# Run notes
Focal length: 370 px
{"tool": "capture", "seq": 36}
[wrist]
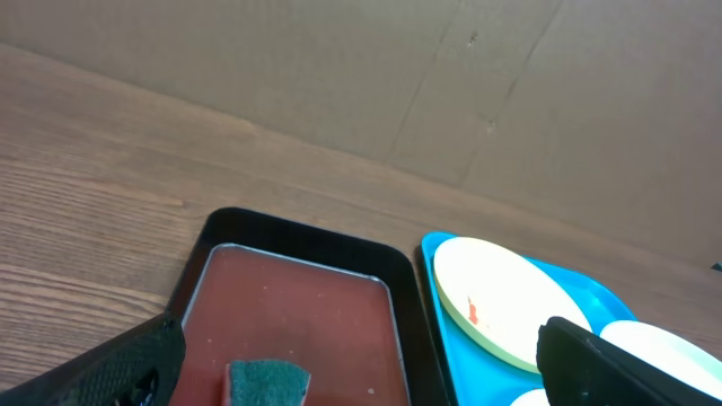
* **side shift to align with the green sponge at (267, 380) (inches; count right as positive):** -2.1
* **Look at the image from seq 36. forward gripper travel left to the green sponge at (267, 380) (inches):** 2.9
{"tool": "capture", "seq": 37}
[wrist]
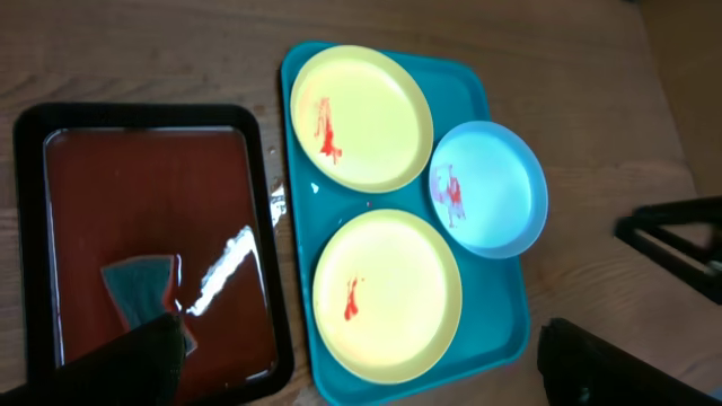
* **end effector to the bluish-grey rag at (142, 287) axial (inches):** 6.5
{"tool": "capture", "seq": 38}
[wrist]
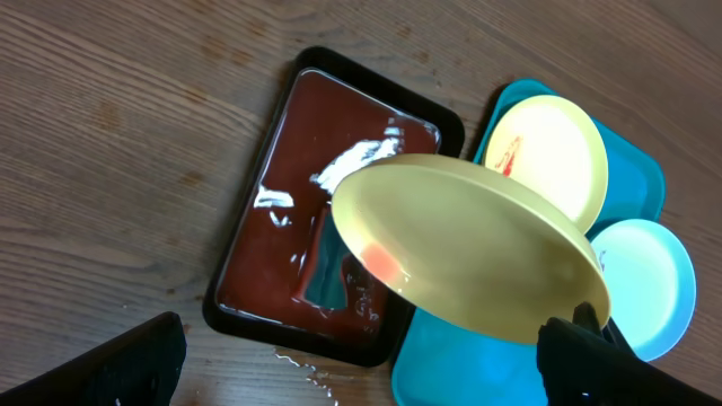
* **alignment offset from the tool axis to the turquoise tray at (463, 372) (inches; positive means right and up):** [4.7, -11.6]
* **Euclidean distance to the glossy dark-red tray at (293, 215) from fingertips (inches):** 10.9
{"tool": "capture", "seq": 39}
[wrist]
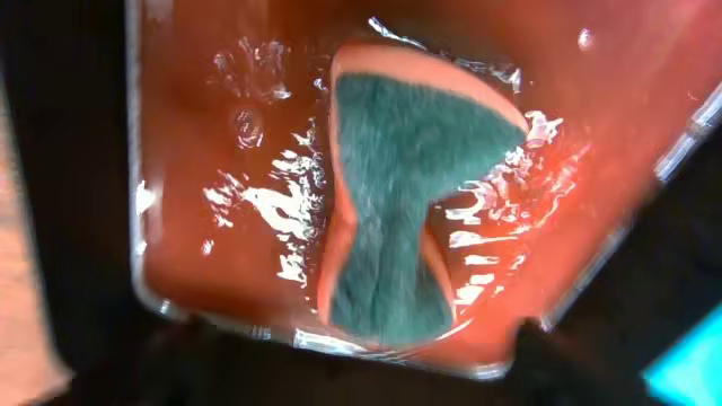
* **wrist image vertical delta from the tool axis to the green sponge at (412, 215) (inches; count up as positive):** 0.9
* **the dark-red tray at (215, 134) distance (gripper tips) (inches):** 3.1
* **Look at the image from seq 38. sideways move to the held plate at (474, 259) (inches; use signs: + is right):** 3.2
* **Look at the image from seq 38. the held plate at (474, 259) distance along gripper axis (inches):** 5.8
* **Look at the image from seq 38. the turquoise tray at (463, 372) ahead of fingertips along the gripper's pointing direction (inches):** 9.0
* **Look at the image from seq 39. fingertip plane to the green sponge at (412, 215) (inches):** 0.9
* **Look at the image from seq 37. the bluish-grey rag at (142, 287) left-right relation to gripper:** left
